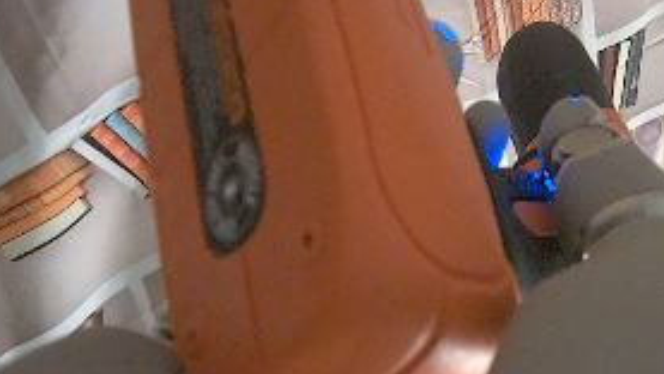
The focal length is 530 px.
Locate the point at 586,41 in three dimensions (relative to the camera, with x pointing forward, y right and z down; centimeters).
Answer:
(77.3, 37.2, -19.3)

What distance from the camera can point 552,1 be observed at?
0.742 meters

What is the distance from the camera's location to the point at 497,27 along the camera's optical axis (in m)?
0.723

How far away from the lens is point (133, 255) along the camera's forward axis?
64.8 centimetres

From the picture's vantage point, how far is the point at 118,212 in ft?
2.088

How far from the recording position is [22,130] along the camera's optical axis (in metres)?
0.580

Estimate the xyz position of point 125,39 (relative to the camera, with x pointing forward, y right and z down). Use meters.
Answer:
(0.600, -0.196, -0.127)

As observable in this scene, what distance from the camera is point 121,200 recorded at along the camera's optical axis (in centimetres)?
63.5

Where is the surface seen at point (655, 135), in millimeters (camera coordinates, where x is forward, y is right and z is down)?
(856, 548, -83)

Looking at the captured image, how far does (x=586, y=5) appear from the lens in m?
0.760

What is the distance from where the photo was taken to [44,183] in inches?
23.47

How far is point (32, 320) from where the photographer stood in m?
0.632
